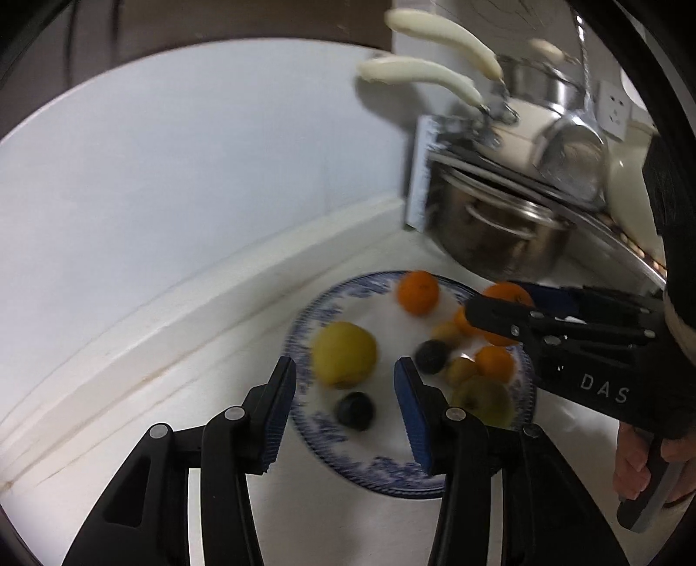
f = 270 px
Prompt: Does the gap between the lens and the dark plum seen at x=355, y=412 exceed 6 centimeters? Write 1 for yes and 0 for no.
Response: 1

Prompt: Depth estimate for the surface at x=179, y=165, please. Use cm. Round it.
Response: 14 centimeters

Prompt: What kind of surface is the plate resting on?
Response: A white countertop.

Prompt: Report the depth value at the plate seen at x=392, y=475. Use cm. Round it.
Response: 14 centimeters

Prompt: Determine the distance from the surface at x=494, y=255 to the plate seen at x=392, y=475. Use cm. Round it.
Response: 24 centimeters

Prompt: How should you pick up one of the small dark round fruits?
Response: Close your jaws gently around its sides so you don't bruise or squash it.

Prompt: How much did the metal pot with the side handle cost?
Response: I can't tell its price from a photo.

